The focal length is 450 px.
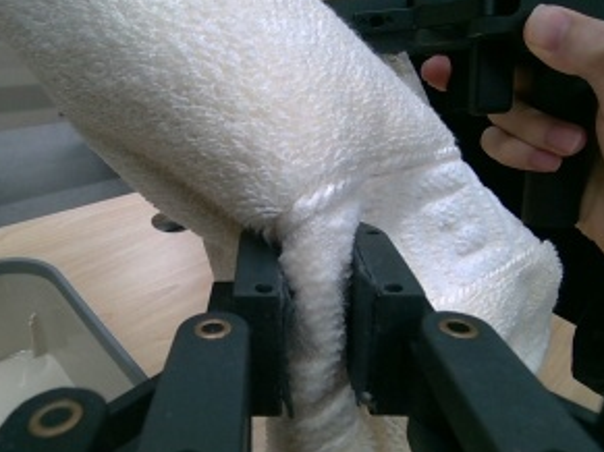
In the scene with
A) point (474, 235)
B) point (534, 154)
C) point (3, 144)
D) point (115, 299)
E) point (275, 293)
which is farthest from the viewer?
point (3, 144)

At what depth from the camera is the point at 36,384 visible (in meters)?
0.31

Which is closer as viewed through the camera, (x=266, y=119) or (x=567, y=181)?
(x=266, y=119)

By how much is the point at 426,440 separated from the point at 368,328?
0.066 feet

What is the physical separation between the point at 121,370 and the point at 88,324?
1.65 inches

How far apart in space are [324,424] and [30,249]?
1.501ft

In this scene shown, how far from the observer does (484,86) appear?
0.20m

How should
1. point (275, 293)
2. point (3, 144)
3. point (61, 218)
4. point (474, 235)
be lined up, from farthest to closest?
point (3, 144) → point (61, 218) → point (474, 235) → point (275, 293)

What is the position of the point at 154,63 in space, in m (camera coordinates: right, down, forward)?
(-0.033, -0.037, 0.098)

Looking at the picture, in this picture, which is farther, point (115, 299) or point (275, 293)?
point (115, 299)

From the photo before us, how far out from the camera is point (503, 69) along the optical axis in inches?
7.81

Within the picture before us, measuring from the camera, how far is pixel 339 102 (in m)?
0.10

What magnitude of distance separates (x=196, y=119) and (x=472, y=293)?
0.09 m

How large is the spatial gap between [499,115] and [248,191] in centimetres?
17.0

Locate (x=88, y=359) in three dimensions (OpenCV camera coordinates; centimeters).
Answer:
(-14.5, 9.1, 29.2)

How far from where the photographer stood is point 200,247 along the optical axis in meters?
0.50

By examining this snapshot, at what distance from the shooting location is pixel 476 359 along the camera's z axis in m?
0.07

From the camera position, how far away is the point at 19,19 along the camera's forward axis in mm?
97

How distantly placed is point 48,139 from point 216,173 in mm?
2165

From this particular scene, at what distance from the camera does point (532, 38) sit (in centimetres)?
17.3

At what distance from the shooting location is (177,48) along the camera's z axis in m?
0.09

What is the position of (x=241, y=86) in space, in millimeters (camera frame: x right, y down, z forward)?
(-12, -28, 89)
